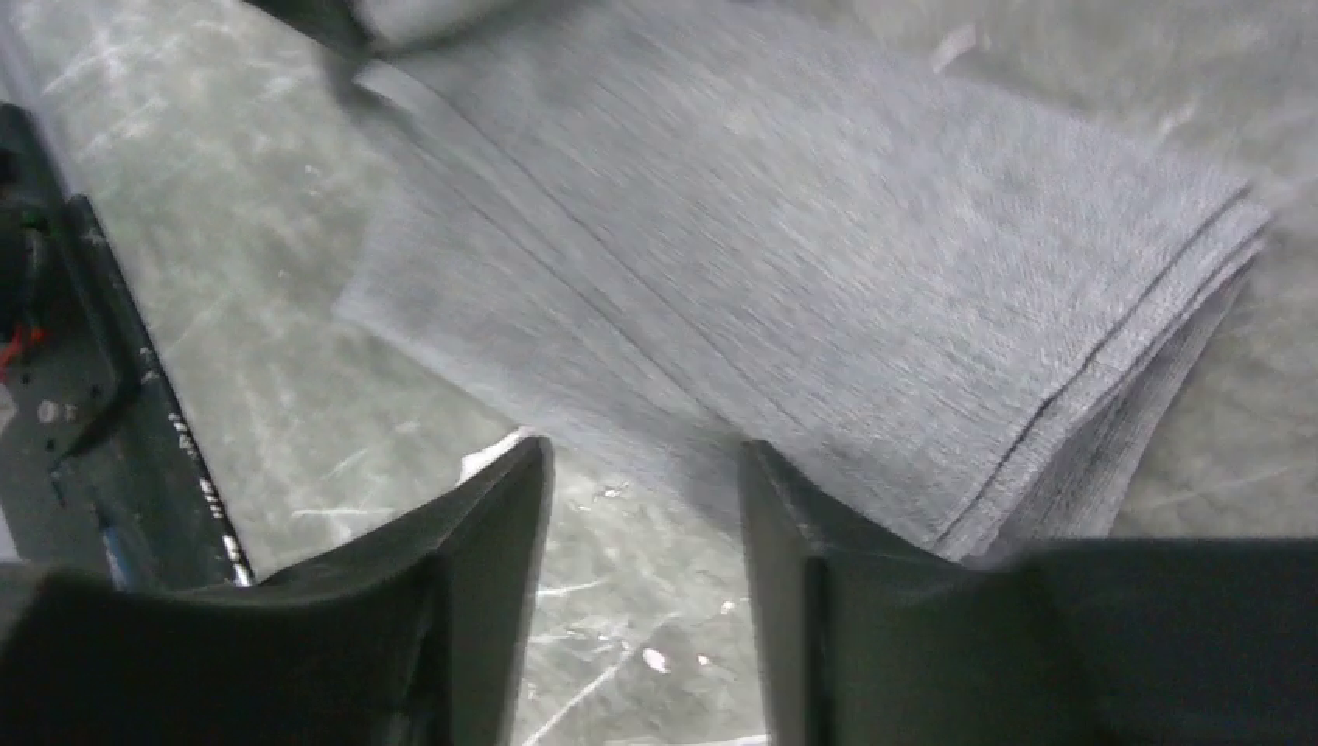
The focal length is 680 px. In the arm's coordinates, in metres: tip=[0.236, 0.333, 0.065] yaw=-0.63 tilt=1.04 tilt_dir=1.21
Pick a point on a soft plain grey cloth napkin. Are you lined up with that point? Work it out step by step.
Soft plain grey cloth napkin: at (734, 233)
Spot straight below the gripper: (715, 453)
Offset right in the image ≈ 0.007 m
Offset up in the image ≈ 0.061 m
Image right, in the arm's axes = (cos(yaw), sin(yaw)) = (cos(-0.63), sin(-0.63)) = (0.808, -0.589)
Image up, in the arm's axes = (-sin(yaw), cos(yaw)) = (0.589, 0.808)
Move = offset right × image right + offset up × image up = 0.007 × (0.808, -0.589) + 0.061 × (0.589, 0.808) = (0.042, 0.045) m
Goal = tip + move = (0.236, 0.333) + (0.042, 0.045) = (0.278, 0.378) m
Distance to move = √(0.042² + 0.045²) = 0.062 m
Lined up (within 0.02 m)? 0.062 ≥ 0.02, so no
